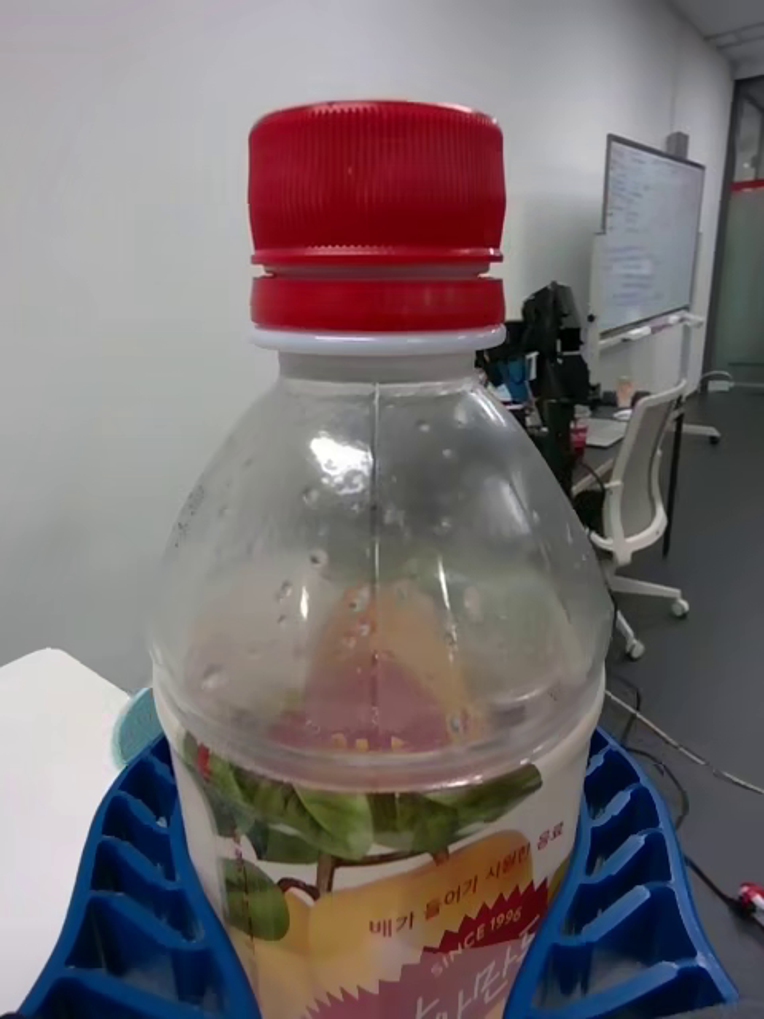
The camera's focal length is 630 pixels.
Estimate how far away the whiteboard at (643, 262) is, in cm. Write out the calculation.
Real size ≈ 90.5 cm
Edges: (636, 326), (658, 151)
Apparent size = √((658 - 636)² + (326 - 151)²) = 176 px
Depth = focal length × real size / apparent size = 630 × 90.5 / 176 = 323.9 cm
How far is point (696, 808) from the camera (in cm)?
158.1
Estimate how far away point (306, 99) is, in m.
1.810
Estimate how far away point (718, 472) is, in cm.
388.0
